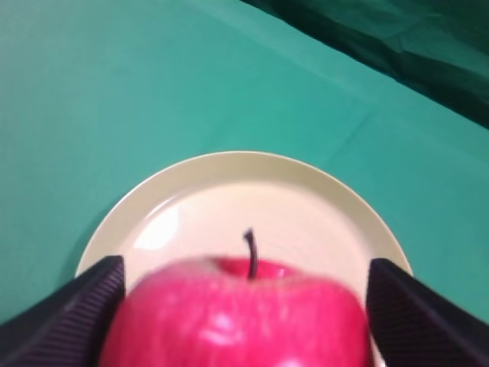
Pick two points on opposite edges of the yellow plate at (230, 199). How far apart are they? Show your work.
True span ≈ 17.8 cm
Edges: (106, 215), (390, 231)
Apparent span = √((390 - 106)² + (231 - 215)²) = 284 px
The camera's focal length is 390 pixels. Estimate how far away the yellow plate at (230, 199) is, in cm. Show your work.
Distance from the camera = focal length · true span / apparent span = 390 · 17.8 / 284 = 24.4 cm
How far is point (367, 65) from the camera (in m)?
0.402
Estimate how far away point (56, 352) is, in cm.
8.2
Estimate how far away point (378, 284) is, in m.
0.114
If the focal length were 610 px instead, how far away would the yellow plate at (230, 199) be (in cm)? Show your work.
Distance from the camera = focal length · true span / apparent span = 610 · 17.8 / 284 = 38.2 cm
